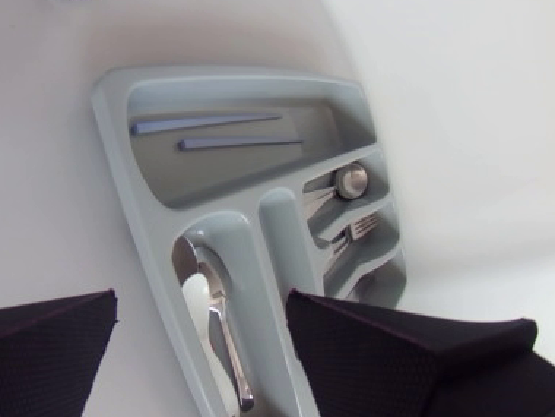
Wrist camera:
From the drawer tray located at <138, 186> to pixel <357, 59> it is 62 centimeters.
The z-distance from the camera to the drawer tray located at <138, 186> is 15 centimeters.
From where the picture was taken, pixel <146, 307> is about 18 centimeters away.
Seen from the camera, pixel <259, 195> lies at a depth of 21 centimeters.
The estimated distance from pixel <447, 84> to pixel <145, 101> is 59 centimeters.
